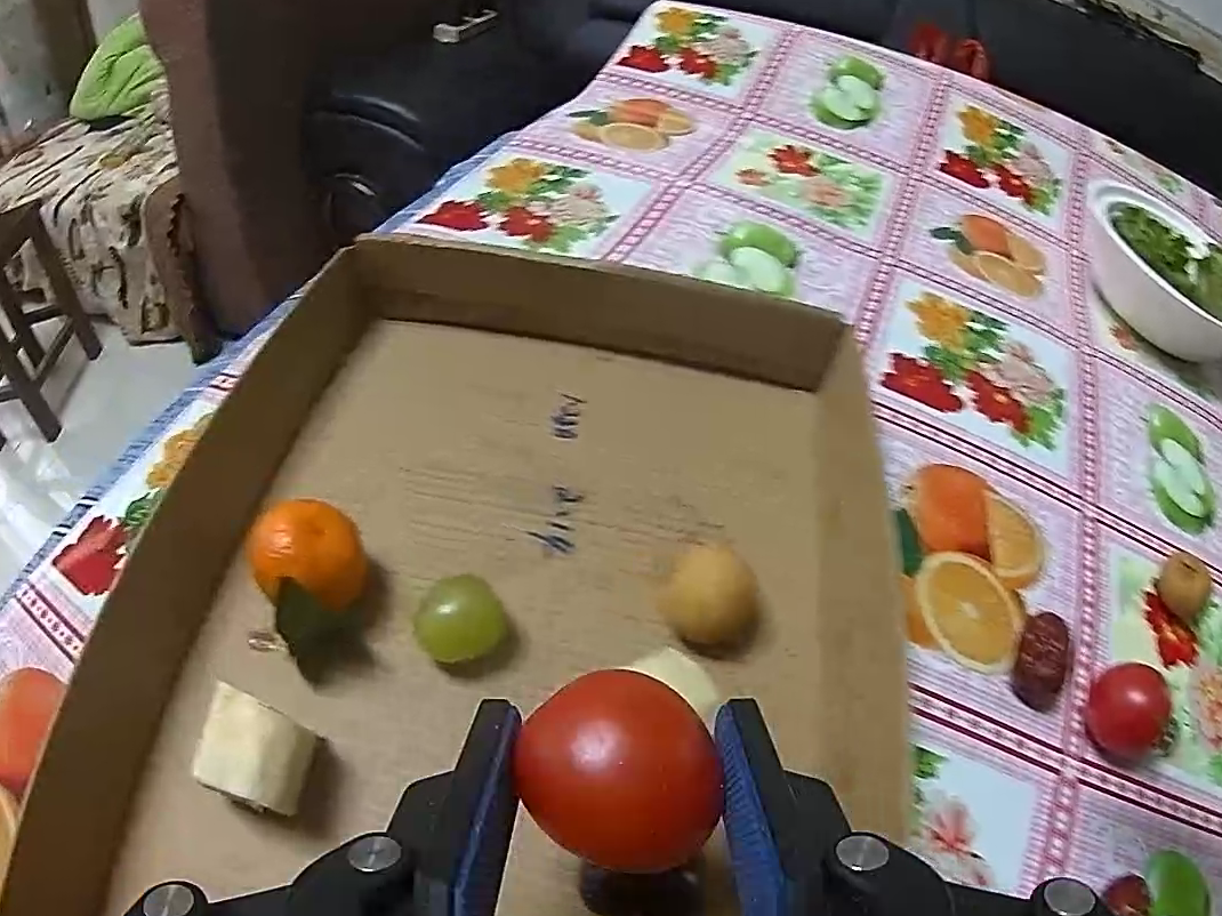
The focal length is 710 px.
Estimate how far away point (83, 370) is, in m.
1.391
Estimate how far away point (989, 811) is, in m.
0.183
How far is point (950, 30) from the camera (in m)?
0.978
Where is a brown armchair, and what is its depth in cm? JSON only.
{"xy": [310, 87], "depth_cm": 104.8}
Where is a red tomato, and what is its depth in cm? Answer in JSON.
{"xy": [620, 769], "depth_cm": 10.2}
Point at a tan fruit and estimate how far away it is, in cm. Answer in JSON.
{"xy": [706, 595], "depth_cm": 19.3}
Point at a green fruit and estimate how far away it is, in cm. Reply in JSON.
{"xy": [458, 620], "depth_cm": 18.2}
